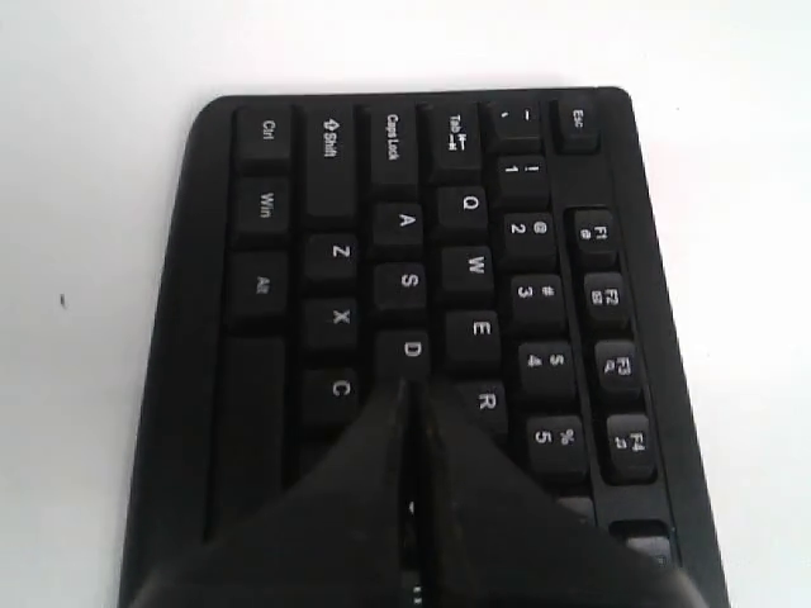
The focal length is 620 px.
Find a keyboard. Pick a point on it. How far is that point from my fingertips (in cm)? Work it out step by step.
Where the fingertips would meet: pixel (412, 453), depth ≈ 12.0 cm
Keyboard: pixel (364, 240), depth ≈ 17.8 cm
Forward = object depth - fingertip depth = 17.8 - 12.0 = 5.8 cm
Right of the fingertips ≈ -1.3 cm
Down from the fingertips ≈ -4.5 cm
Straight-line distance = sqrt(forward^2 + right^2 + down^2) = sqrt(5.8^2 + (-1.3)^2 + (-4.5)^2) = 7.5 cm
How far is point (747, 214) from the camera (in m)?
0.211
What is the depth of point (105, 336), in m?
0.183
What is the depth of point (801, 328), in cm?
19.9
